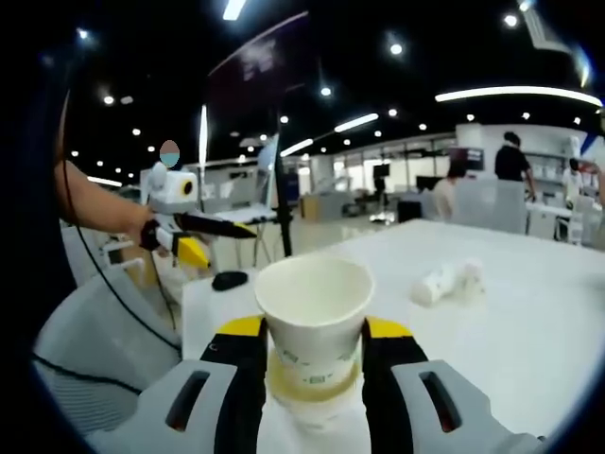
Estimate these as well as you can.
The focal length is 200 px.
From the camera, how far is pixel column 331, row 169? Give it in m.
Approximately 5.775 m.
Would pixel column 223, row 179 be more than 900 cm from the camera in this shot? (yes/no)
no
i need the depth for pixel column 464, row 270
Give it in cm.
Depth: 26.9 cm.
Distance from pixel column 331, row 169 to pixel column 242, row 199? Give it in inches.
Straight line: 117.0 in.
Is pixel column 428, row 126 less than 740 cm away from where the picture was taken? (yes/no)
yes
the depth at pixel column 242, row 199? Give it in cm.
I'd estimate 619.3 cm.
